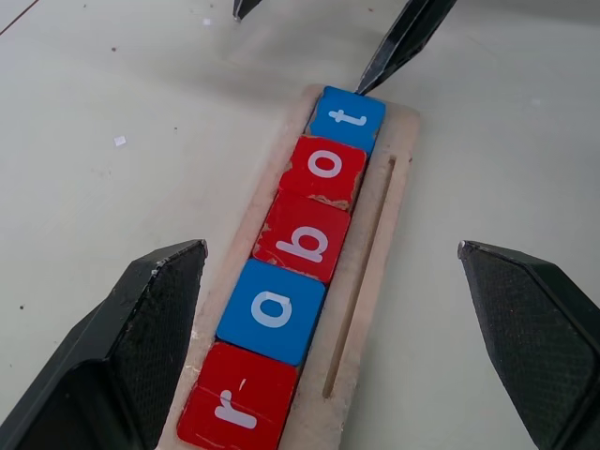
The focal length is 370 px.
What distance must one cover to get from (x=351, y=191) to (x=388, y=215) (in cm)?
1.9

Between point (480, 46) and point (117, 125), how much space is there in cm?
18.9

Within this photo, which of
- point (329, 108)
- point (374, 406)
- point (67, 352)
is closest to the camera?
point (67, 352)

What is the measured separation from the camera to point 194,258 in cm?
9.1

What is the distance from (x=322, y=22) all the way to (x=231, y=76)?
2.49 inches

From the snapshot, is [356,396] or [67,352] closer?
[67,352]

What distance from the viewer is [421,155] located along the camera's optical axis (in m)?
0.171

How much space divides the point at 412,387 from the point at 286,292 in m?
0.054

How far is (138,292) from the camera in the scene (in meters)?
0.066

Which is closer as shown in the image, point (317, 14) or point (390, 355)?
point (390, 355)

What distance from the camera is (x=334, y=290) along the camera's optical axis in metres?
0.140

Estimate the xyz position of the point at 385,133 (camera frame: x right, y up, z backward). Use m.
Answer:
(0.040, 0.044, -0.175)

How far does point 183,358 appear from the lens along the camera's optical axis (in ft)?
0.271

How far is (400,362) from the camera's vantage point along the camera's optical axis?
0.130m

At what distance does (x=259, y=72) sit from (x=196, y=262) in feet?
0.448

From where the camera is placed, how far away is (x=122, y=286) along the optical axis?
68mm

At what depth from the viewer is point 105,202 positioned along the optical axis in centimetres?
15.8

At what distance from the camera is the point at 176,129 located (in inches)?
6.95

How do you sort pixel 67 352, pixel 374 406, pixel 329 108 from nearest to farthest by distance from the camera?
pixel 67 352 < pixel 374 406 < pixel 329 108

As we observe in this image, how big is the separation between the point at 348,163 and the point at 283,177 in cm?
2.9

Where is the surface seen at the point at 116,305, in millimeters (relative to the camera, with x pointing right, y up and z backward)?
(-32, -13, -64)

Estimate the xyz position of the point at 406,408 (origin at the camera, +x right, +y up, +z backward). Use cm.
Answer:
(3.5, -6.1, -12.3)
